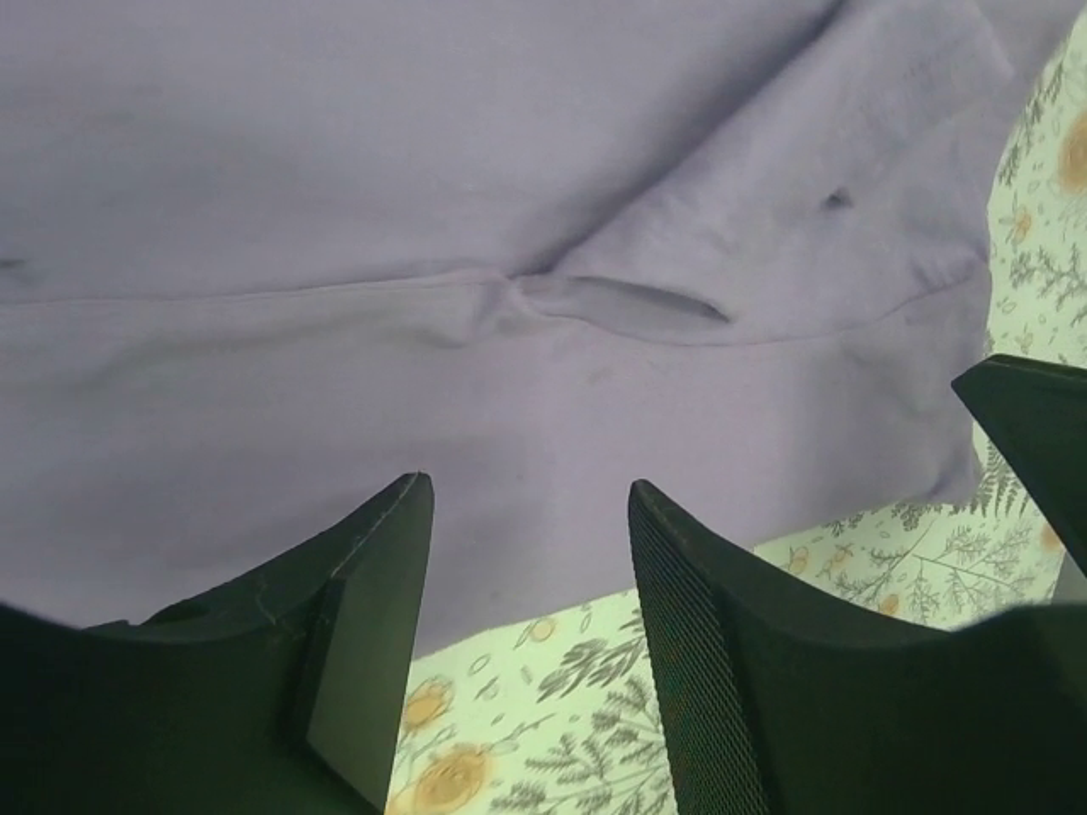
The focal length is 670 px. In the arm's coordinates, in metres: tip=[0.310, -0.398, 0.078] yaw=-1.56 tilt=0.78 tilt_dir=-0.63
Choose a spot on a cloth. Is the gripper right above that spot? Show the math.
Cloth: pixel (540, 255)
Where the gripper would land: (434, 434)
Gap right in the image ≈ 0.033 m
Gap up in the image ≈ 0.049 m
Image right, in the arm's axes = (cos(yaw), sin(yaw)) = (cos(-1.56), sin(-1.56)) = (0.011, -1.000)
Image up, in the arm's axes = (-sin(yaw), cos(yaw)) = (1.000, 0.011)
Move = gap right × image right + gap up × image up = 0.033 × (0.011, -1.000) + 0.049 × (1.000, 0.011) = (0.049, -0.032) m
New position = tip + move = (0.310, -0.398) + (0.049, -0.032) = (0.359, -0.430) m
Distance to move = √(0.049² + (-0.032)²) = 0.059 m
Lined up (within 0.02 m)? 0.059 ≥ 0.02, so no
